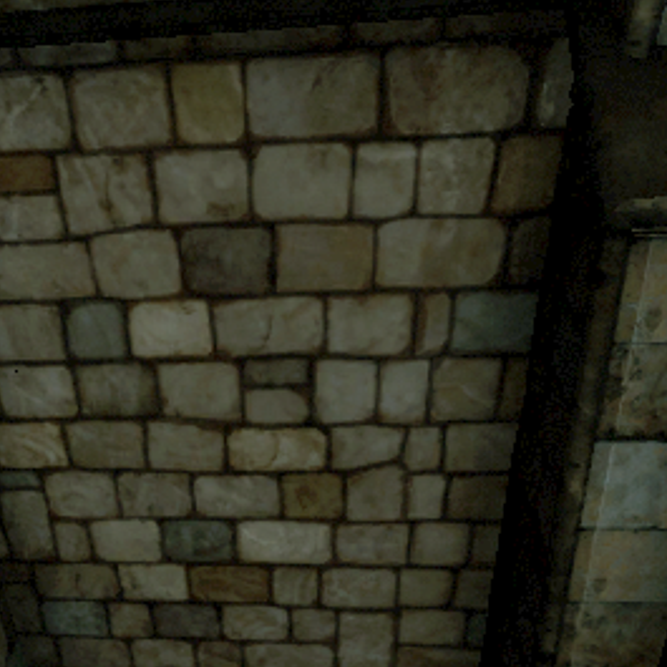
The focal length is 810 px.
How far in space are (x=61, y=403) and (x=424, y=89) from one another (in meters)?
2.39

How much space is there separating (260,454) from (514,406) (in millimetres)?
1326

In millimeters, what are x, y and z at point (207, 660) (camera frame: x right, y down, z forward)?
(-869, 2193, 5314)

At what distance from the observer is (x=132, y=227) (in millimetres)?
3656

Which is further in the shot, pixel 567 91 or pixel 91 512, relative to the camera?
pixel 91 512

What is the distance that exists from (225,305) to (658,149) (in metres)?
1.91

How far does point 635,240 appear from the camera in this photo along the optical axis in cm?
312

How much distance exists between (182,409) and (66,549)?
4.40 ft

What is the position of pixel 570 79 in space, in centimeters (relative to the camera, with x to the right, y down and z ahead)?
(90, -101, 346)

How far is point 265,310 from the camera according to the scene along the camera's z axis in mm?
3924

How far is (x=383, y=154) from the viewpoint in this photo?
356cm

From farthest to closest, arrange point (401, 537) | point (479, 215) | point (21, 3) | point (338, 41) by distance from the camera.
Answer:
point (401, 537) > point (479, 215) > point (338, 41) > point (21, 3)

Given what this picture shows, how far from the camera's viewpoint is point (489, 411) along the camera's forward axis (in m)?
4.32

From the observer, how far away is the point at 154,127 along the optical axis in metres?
3.41

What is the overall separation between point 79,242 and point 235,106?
0.99 m

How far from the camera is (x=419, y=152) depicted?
11.7 feet

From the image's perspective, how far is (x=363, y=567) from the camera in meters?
4.89

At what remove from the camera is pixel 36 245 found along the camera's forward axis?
3669 mm

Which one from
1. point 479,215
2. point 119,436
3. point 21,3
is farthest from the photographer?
point 119,436

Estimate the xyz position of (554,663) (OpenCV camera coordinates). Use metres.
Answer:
(0.99, 1.55, 4.03)

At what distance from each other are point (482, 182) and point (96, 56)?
173cm

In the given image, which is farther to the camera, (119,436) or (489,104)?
(119,436)

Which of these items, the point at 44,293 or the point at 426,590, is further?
the point at 426,590
